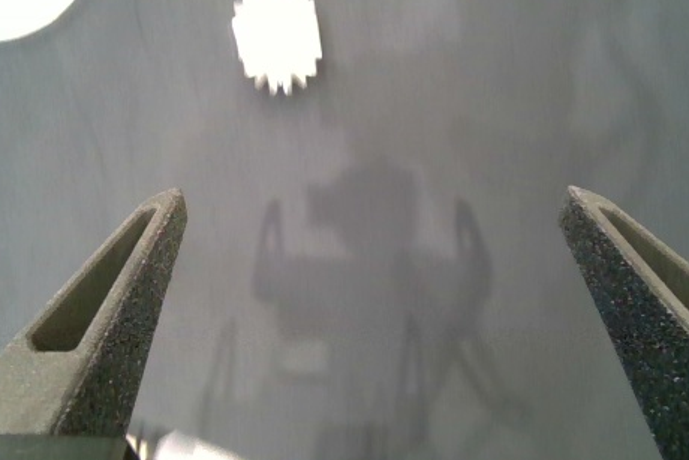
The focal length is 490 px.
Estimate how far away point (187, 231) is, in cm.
27.9
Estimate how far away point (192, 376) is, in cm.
29.0
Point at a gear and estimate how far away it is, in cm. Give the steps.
Position in the image: (273, 21)
Edges: (237, 39), (318, 25)
Span in the image = sqrt((318 - 237)^2 + (39 - 25)^2) = 82 px
Physical span ≈ 4.4 cm
Distance = focal length * physical span / span in the image = 490 * 4.4 / 82 = 26.3 cm
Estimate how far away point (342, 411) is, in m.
0.285
